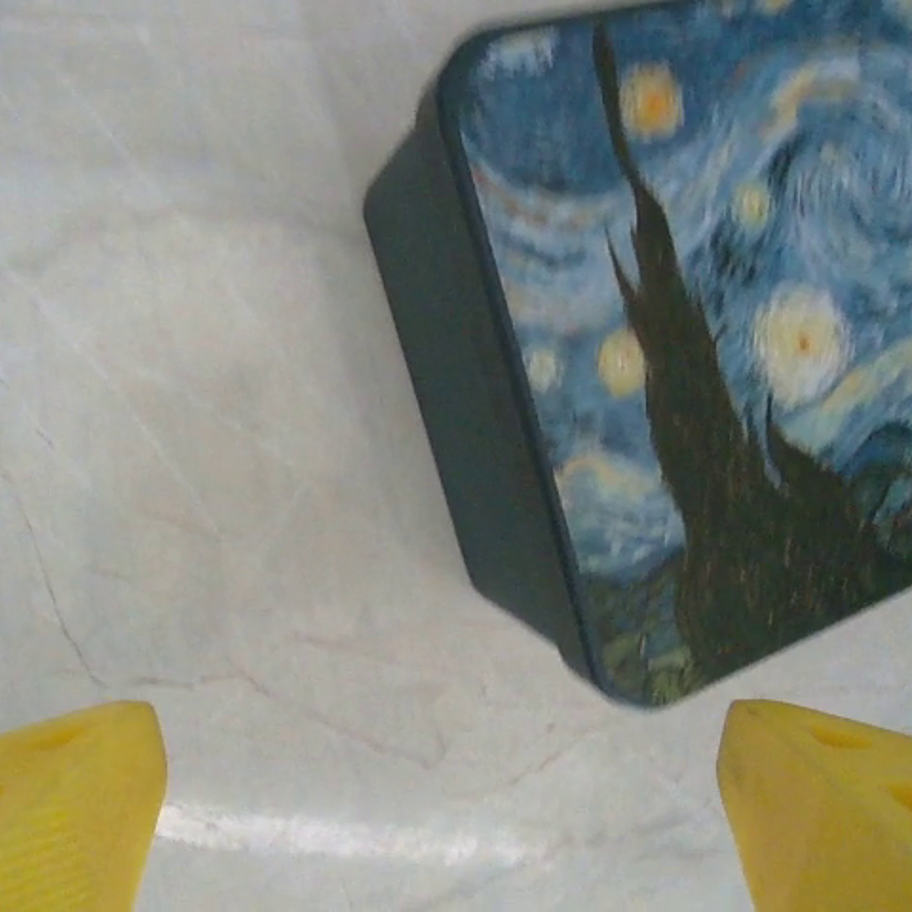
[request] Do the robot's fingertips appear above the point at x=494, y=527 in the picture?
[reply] no
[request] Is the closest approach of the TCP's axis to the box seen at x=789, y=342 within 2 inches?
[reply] no
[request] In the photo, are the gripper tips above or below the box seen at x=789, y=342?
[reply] below
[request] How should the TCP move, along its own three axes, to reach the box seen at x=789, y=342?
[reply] right by 2.7 inches; up by 1.1 inches; forward by 2.9 inches
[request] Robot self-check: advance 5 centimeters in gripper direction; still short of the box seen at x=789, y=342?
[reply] yes
